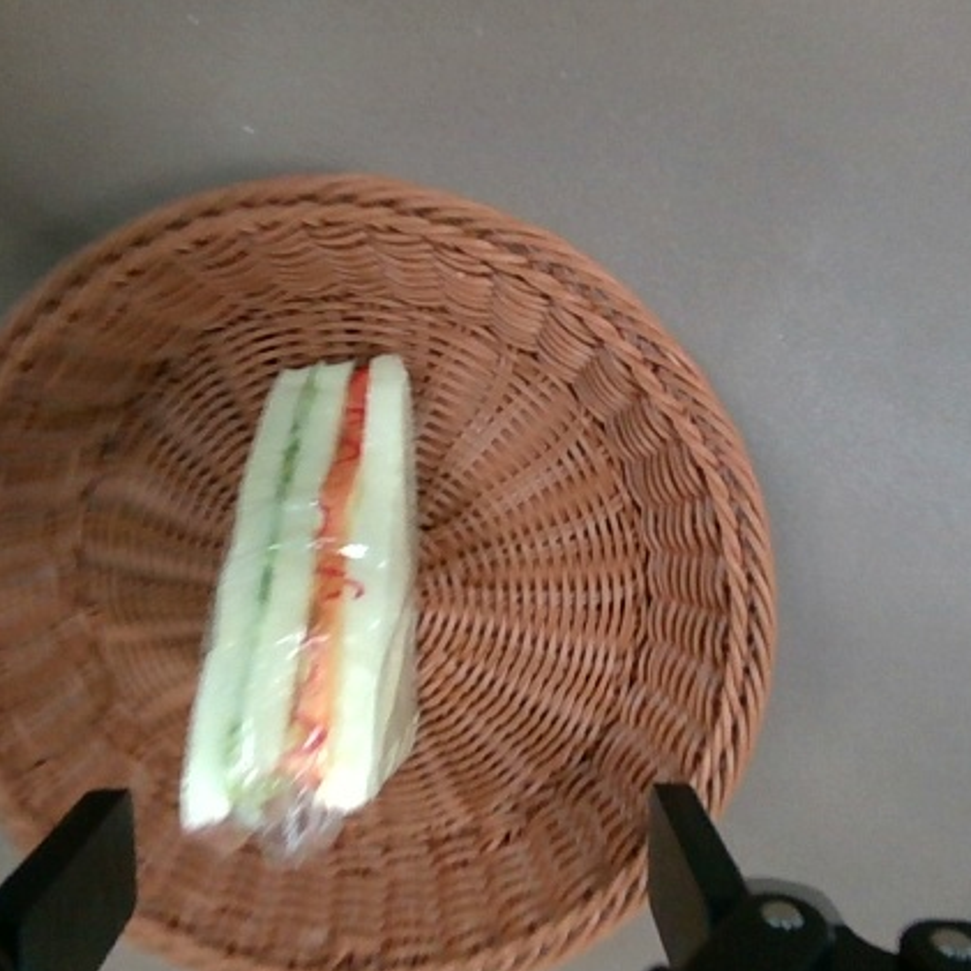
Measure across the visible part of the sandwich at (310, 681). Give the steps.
Physical size ≈ 15.5 cm
Edge pixels: (277, 856), (373, 358)
Apparent size = √((373 − 277)² + (856 − 358)²) = 507 px
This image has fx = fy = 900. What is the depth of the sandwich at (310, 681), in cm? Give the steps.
Depth = focal length × physical size ÷ apparent size = 900 × 15.5 ÷ 507 = 27.5 cm
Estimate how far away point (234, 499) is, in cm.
33.7
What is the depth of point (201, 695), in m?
0.244
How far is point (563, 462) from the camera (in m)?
0.326
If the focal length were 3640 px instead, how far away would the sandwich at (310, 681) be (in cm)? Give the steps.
Depth = focal length × physical size ÷ apparent size = 3640 × 15.5 ÷ 507 = 111.3 cm
